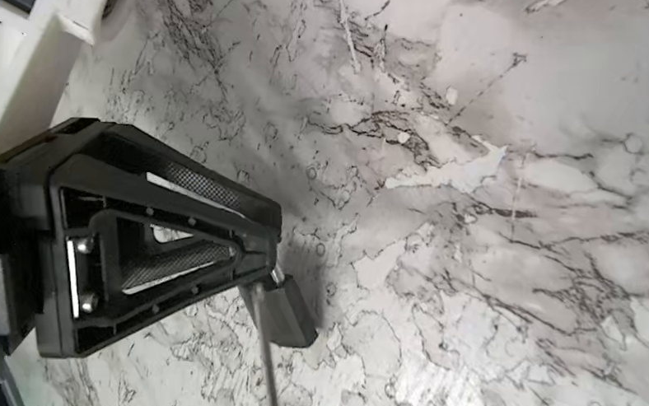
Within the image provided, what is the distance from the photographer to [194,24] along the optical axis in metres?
0.30

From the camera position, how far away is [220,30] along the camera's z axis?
28.4 centimetres

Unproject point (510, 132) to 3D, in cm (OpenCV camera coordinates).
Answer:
(6.0, -2.3, 18.3)

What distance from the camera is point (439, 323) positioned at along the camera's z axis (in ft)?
0.66

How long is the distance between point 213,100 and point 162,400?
15.7cm

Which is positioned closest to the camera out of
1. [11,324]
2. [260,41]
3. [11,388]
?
[11,324]

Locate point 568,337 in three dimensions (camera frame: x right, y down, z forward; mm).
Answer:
(72, 36, 173)

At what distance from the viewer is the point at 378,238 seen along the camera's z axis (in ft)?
0.71

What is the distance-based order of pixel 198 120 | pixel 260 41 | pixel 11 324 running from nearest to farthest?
pixel 11 324 → pixel 260 41 → pixel 198 120

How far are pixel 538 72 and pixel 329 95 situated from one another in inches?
3.45

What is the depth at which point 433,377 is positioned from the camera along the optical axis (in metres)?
0.20

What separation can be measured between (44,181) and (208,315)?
0.13 meters

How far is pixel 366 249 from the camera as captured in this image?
0.725 ft

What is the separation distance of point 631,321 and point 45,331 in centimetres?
18.7

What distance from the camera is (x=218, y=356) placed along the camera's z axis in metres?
0.28

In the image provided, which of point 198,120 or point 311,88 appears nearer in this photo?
point 311,88

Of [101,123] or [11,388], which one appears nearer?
[101,123]

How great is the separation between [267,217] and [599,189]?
0.12 meters

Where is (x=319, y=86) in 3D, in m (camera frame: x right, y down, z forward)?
(-0.003, -0.049, 0.238)

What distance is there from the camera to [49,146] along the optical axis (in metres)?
0.20

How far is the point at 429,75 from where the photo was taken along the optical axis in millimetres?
203

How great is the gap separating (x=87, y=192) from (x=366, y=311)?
11.1 centimetres

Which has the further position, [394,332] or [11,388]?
[11,388]
